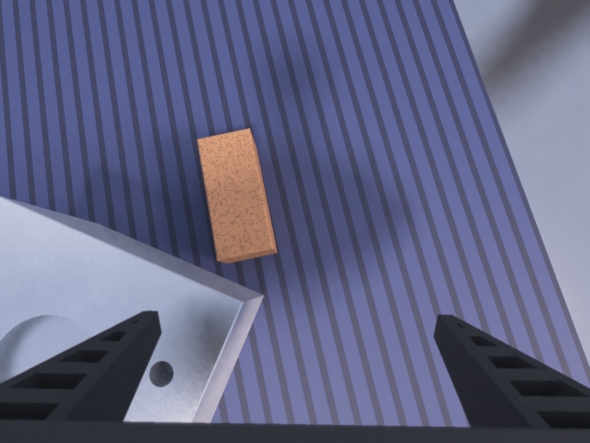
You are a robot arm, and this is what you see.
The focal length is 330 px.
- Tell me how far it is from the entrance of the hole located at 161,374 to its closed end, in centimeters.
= 1.2
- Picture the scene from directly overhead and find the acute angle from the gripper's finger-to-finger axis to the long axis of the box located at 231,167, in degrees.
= 77
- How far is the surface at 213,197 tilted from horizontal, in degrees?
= 0
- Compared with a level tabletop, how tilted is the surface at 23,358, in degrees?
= 0
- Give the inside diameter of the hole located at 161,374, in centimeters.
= 0.9
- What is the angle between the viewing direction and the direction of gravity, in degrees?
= 10
